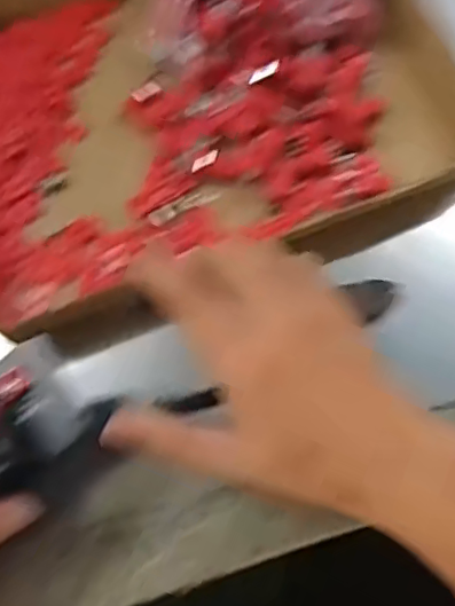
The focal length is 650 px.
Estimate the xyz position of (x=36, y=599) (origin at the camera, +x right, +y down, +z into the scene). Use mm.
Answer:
(-90, 140, 333)

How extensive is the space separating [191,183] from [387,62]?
15.6 cm

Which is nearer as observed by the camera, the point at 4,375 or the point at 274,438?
the point at 274,438

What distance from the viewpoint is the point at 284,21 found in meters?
0.38

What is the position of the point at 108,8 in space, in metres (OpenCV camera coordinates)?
(-0.082, -0.202, 0.436)

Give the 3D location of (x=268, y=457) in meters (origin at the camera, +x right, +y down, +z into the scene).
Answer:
(0.017, 0.062, 0.267)

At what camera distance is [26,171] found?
40.0cm

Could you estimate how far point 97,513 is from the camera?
0.34 metres

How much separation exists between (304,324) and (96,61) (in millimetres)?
262

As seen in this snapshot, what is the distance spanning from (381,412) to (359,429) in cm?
1.1

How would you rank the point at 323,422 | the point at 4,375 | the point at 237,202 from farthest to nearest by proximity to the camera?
1. the point at 237,202
2. the point at 4,375
3. the point at 323,422

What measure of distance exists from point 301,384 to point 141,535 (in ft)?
0.42

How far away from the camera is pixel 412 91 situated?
0.39 m

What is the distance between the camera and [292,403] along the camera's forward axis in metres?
0.27

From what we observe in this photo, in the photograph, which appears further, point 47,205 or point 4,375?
point 47,205

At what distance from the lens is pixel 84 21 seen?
0.43 m

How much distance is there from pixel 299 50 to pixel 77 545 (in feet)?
0.99

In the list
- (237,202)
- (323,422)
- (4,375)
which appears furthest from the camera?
(237,202)

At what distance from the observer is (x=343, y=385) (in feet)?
0.88

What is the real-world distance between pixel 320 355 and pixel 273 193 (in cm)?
13.7

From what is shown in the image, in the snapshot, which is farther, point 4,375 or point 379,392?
point 4,375

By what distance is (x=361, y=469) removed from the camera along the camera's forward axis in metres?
0.27

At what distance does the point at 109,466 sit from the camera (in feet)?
1.13
